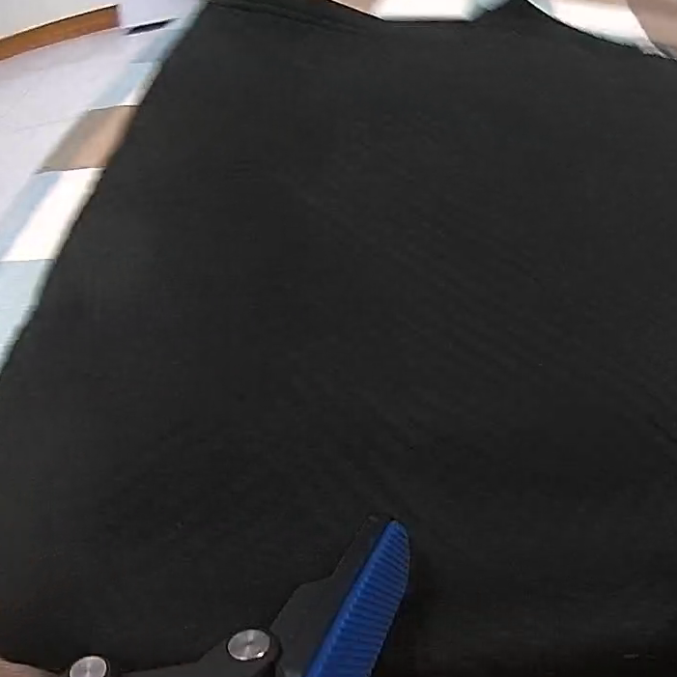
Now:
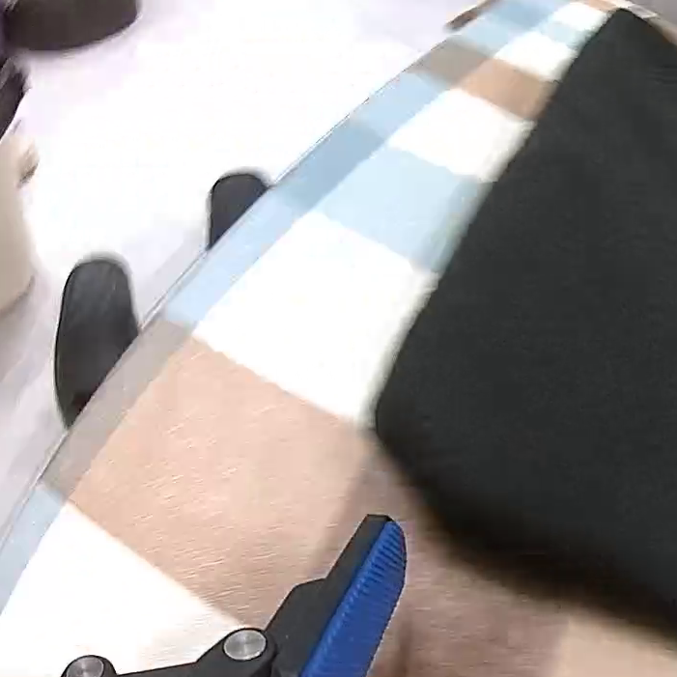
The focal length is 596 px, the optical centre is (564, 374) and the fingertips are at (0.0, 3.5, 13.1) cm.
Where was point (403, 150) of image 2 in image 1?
[13, 262]
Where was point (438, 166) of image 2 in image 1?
[32, 262]
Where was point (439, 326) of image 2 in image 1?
out of view
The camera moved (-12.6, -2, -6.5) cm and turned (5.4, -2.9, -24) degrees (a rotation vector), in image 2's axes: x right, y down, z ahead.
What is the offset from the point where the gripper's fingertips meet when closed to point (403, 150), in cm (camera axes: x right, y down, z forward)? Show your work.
Same point in image 1: (13, 262)
Lens distortion: too large to triangulate
Depth ≈ 26.1 cm
Right of the camera ≈ -7.6 cm
Down from the camera ≈ -10.6 cm
Offset = (right, down, depth) − fingertips = (-7.6, -10.6, 26.1) − (0.0, 3.5, 13.1) = (-7.6, -14.1, 13.0) cm
Would the fingertips close on that exact spot? no
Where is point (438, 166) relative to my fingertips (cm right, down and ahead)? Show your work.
Same point in image 1: (32, 262)
Lens distortion: too large to triangulate
Depth ≈ 26.3 cm
Right of the camera ≈ -5.9 cm
Down from the camera ≈ -9.7 cm
Offset = (right, down, depth) − fingertips = (-5.9, -9.7, 26.3) − (0.0, 3.5, 13.1) = (-5.9, -13.2, 13.2) cm
Would the fingertips close on that exact spot? no
